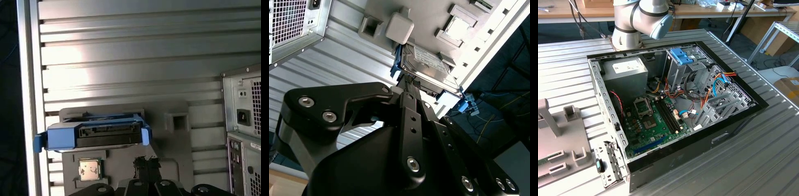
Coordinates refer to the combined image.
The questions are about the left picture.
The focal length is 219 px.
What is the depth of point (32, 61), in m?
0.374
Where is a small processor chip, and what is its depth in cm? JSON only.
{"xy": [88, 170], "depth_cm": 34.8}
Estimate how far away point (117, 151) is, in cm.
36.2
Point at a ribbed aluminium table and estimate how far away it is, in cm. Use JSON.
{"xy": [147, 37], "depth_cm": 37.4}
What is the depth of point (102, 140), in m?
0.216
